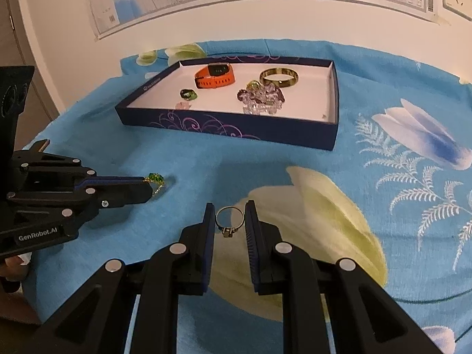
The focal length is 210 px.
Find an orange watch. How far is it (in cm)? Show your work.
Location: (209, 80)
Endpoints: (194, 79), (233, 71)
Span in pixels = √((233 − 194)² + (79 − 71)²) = 40 px
Actual span ≈ 6.2 cm
Depth = focal length × actual span / span in pixels = 210 × 6.2 / 40 = 32.5 cm
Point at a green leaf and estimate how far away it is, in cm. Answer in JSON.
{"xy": [146, 58], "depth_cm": 50.8}
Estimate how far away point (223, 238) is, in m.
0.141
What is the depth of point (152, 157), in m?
0.223
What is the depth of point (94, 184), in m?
0.126
